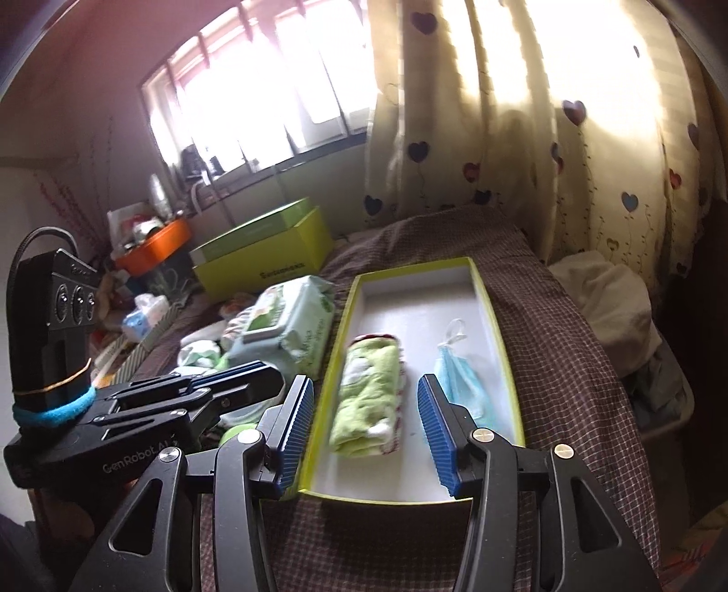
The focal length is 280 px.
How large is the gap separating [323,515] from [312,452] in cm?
5.5

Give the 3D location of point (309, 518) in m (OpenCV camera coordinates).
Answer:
(-0.043, 0.166, 0.174)

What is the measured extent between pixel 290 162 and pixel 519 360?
63.4cm

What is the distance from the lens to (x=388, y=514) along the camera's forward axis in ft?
0.531

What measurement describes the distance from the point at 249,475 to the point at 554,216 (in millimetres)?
653

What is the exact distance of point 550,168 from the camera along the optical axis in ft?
1.333

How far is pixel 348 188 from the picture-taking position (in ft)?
1.991

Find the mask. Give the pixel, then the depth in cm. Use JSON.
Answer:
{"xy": [460, 378], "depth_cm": 20.4}

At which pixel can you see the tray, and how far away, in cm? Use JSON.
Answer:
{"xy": [419, 296], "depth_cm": 35.1}

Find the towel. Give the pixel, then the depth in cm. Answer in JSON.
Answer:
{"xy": [364, 410], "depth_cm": 20.1}

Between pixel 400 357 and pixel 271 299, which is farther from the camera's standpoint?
pixel 271 299

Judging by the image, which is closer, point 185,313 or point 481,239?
point 481,239

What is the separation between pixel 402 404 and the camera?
238 mm

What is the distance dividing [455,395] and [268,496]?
16.5 cm

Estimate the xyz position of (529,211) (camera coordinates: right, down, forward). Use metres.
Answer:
(0.373, -0.220, 0.524)

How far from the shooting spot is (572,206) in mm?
499

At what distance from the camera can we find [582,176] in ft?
1.481

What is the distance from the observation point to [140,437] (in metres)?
0.073

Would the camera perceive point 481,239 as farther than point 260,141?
No

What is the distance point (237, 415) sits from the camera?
0.207 metres
